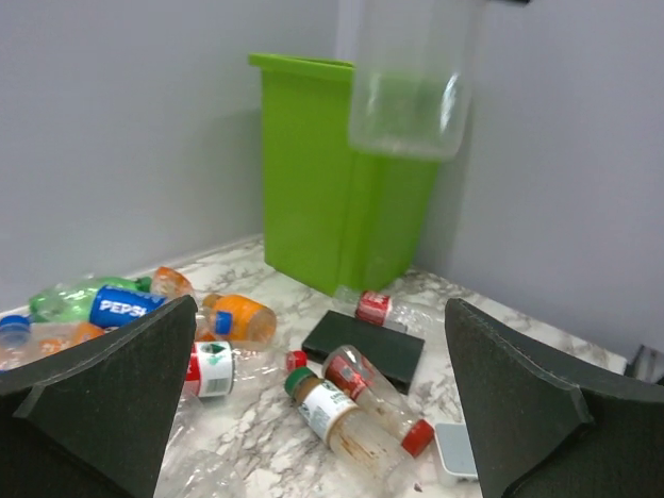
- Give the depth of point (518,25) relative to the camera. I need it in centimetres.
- Close to 68.6 centimetres.
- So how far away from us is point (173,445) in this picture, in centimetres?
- 44.0 centimetres.
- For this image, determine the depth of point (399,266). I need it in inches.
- I'd estimate 32.5 inches.
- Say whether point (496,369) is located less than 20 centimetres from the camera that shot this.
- Yes.
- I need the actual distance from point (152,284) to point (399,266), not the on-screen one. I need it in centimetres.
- It's about 45.0 centimetres.
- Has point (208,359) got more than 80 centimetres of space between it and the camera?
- No.
